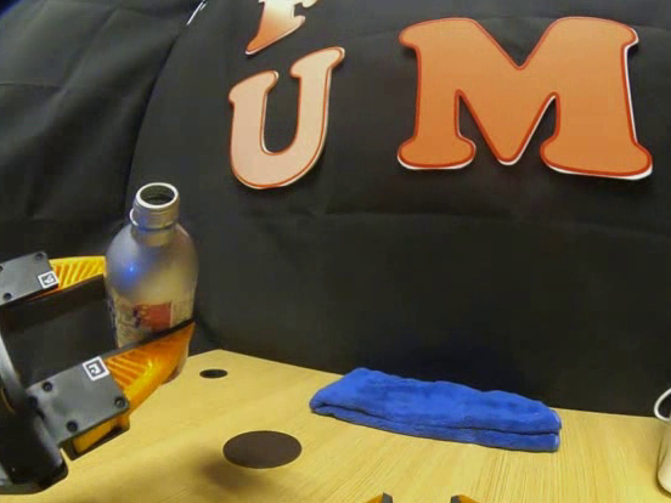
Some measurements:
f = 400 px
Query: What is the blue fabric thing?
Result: A folded cloth or towel
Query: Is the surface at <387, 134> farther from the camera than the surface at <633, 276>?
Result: Yes.
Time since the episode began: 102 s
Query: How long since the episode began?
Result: 102 seconds
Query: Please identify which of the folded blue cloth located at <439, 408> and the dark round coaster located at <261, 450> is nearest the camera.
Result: Between the folded blue cloth located at <439, 408> and the dark round coaster located at <261, 450>, the one closer to the camera is the dark round coaster.
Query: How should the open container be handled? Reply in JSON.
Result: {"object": "bottle", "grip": "around the body, firm but gentle", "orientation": "keep upright", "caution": "it has no cap, so any contents could spill"}
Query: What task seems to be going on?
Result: A gripper with orange fingers is holding a bottle above the table, seemingly to move it.
